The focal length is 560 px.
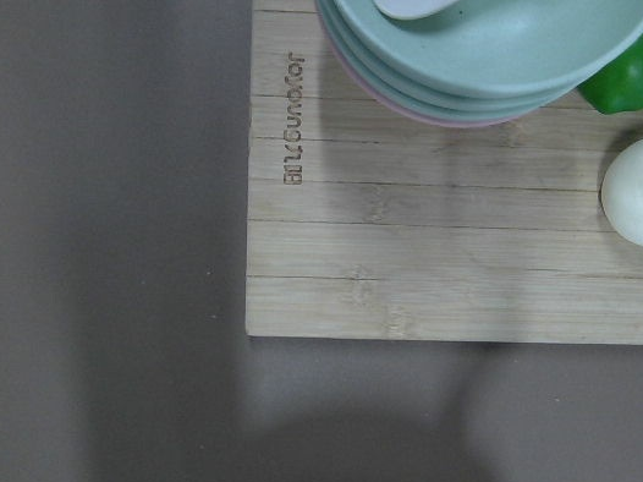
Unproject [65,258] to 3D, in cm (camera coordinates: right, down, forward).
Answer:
(-14.6, 1.0, 32.9)

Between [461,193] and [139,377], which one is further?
[139,377]

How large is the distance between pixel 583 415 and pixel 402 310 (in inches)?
5.15

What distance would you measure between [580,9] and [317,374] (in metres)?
0.23

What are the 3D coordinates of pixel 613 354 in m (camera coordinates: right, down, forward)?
(0.173, 0.067, 0.330)

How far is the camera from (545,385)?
0.33 meters

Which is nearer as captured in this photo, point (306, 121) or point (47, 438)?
point (306, 121)

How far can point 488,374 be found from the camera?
1.089 feet

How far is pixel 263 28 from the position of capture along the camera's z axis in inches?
11.93

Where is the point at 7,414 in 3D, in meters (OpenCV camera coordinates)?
(-0.182, 0.100, 0.336)

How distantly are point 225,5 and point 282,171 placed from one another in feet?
0.33

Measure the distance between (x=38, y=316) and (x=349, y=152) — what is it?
0.660ft

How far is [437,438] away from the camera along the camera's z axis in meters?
0.34

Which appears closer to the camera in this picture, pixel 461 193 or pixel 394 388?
pixel 461 193

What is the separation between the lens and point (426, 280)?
12.29 inches

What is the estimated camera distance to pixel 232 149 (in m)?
0.32

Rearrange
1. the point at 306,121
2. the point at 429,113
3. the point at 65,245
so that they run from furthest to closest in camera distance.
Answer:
the point at 65,245 > the point at 306,121 > the point at 429,113

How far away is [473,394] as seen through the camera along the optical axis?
33.3cm

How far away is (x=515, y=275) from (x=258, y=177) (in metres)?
0.15

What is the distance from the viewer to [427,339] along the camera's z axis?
31.5 cm

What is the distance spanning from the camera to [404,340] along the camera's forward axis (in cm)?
33.1

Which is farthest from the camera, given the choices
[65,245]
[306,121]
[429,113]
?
[65,245]

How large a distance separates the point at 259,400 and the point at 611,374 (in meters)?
0.21
